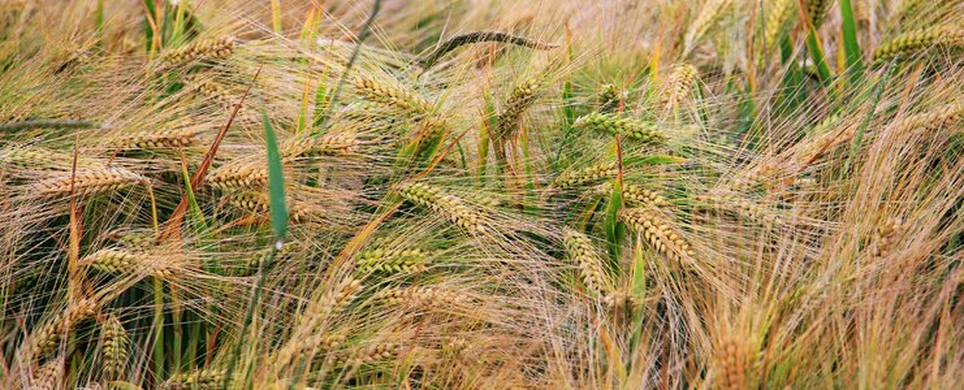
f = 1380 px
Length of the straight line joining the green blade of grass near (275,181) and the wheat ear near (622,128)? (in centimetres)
In the real scene, the green blade of grass near (275,181) and the wheat ear near (622,128) are separated by 32.6 centimetres, point to point.
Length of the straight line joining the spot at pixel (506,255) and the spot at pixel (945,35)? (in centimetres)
In the real scene, the spot at pixel (506,255) and the spot at pixel (945,35) are separated by 46.4 centimetres, point to point.
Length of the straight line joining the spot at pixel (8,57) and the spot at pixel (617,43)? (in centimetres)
In the real scene, the spot at pixel (8,57) and the spot at pixel (617,43) are separated by 62.7 centimetres, point to point.
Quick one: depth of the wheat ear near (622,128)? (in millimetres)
The wheat ear near (622,128) is at a depth of 1175 millimetres.
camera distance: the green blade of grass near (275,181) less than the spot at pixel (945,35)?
yes
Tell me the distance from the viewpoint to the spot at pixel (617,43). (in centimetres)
The camera is separated from the spot at pixel (617,43) by 146.1 centimetres.
